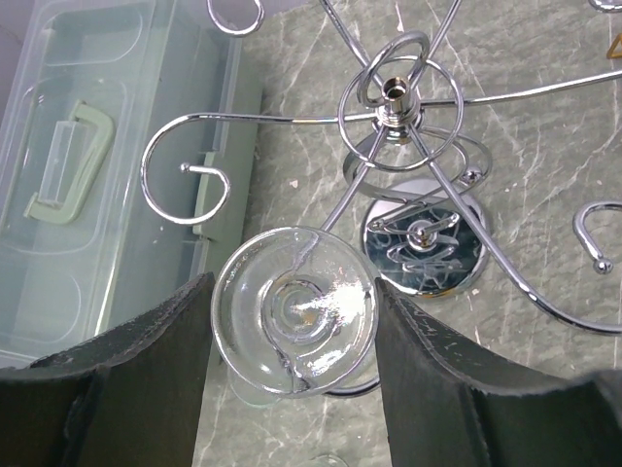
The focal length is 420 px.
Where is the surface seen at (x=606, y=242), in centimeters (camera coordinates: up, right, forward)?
(-1.0, 31.4, 43.8)

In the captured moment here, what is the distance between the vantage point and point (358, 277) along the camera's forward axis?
0.460ft

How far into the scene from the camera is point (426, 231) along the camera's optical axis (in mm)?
469

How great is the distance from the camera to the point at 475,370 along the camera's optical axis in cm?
7.1

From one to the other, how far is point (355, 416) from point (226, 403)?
162 millimetres

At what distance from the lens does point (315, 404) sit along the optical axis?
490mm

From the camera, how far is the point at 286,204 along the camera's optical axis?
1.815 feet

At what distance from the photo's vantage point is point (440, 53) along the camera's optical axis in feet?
1.760

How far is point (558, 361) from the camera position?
0.428 m

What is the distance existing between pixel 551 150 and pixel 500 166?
58 millimetres

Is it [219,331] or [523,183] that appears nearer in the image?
[219,331]

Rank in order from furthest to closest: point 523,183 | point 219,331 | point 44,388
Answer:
point 523,183 → point 219,331 → point 44,388

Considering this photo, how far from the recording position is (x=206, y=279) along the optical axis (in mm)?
136

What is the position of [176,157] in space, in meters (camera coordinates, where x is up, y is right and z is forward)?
(0.075, -0.132, 0.413)

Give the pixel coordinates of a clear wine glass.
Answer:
[295, 311]

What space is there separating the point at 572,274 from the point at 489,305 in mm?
91

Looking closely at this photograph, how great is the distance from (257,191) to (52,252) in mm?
261

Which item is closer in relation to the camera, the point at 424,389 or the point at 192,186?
the point at 424,389
